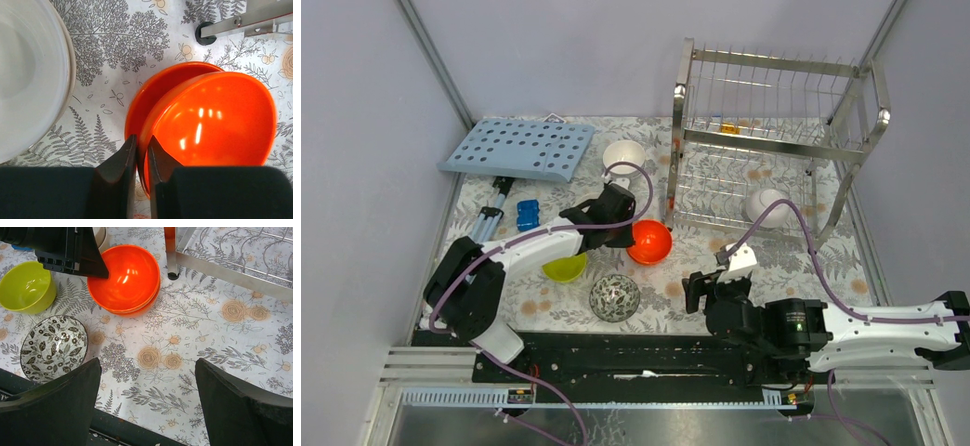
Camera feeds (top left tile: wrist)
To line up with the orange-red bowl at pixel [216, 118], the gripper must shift right.
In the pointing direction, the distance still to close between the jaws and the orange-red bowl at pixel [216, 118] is 0.9 inches.
